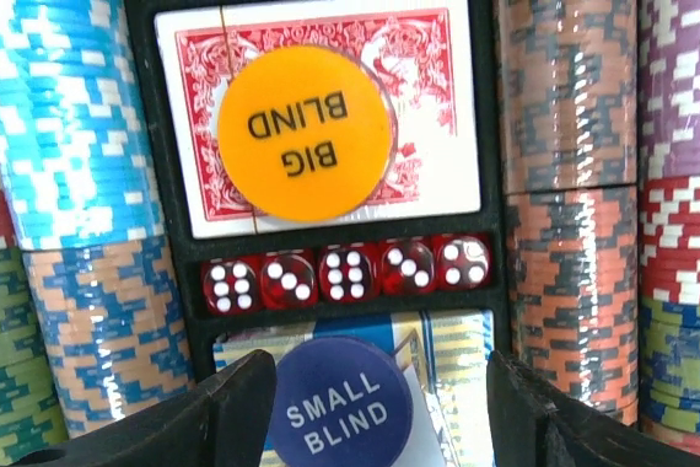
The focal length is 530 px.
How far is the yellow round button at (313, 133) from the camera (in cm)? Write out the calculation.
Physical size ≈ 5.0 cm
Edge pixels: (217, 133), (394, 133)
Apparent size = 394 − 217 = 177 px
Depth = focal length × physical size / apparent size = 530 × 5.0 / 177 = 15.0 cm
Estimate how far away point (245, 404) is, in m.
0.123
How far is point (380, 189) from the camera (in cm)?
16.3
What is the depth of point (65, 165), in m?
0.138
